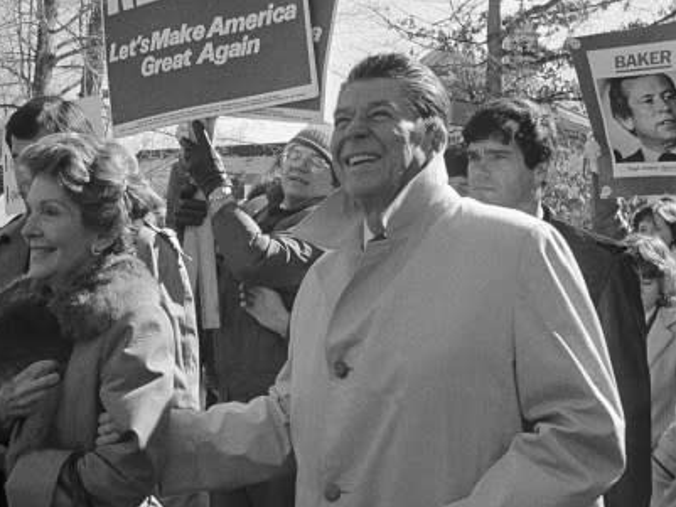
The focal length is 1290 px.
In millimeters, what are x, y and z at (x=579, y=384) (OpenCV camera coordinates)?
(494, 270, 2648)

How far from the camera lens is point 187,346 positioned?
3.57 m

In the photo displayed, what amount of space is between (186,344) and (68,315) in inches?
19.7

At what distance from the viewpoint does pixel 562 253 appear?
2.83 meters

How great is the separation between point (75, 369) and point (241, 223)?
62.0 inches

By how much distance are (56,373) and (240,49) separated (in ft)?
6.69

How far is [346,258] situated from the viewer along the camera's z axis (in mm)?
2996

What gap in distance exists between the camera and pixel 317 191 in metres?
5.52

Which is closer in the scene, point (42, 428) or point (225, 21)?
point (42, 428)

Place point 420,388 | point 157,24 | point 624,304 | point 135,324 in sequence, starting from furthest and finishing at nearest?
point 157,24, point 624,304, point 135,324, point 420,388

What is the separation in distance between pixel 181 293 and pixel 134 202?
0.99 m

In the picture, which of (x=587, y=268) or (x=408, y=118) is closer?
(x=408, y=118)

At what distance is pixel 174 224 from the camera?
5704 mm

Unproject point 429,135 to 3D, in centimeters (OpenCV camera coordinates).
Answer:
(21, -27, 302)

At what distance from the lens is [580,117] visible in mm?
17961

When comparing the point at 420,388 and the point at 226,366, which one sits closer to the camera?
the point at 420,388

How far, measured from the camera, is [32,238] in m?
3.34

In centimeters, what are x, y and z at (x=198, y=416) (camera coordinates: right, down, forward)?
(-35, 40, 315)

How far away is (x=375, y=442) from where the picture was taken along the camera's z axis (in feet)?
8.77

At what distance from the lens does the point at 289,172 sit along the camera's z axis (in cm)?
552

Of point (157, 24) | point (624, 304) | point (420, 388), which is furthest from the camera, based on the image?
point (157, 24)

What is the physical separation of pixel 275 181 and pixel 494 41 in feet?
38.9

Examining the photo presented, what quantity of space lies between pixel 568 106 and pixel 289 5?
14.9m
